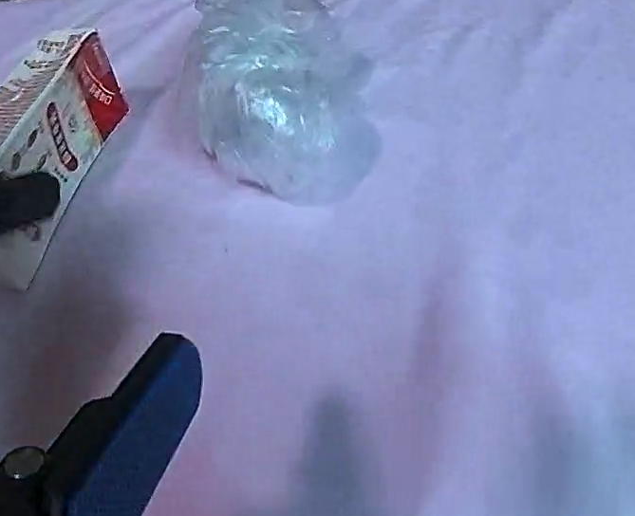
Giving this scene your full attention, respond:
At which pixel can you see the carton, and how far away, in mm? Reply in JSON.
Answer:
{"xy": [46, 127], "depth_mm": 219}

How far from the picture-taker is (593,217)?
18.4 cm

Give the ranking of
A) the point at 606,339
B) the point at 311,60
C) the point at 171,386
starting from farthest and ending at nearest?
the point at 311,60 → the point at 606,339 → the point at 171,386

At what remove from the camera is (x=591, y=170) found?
0.642ft

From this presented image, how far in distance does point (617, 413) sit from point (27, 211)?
21.1 centimetres

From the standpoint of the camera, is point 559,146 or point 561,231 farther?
point 559,146

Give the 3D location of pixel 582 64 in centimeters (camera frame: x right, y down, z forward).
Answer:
(11.7, -8.6, 23.1)

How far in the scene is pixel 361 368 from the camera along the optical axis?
17.3cm

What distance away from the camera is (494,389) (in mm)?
159

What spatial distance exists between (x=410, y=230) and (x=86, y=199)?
0.142 meters

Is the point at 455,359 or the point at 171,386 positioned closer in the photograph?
the point at 171,386

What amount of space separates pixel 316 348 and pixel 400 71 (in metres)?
0.136

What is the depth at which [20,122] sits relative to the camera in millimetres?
204

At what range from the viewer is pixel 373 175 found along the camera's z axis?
0.216 meters

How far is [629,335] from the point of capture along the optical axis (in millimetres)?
157

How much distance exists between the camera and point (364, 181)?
0.216 m

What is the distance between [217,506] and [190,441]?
22mm

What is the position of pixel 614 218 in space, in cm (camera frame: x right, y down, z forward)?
(10.1, -1.2, 18.2)

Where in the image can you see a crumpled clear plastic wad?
[278,99]
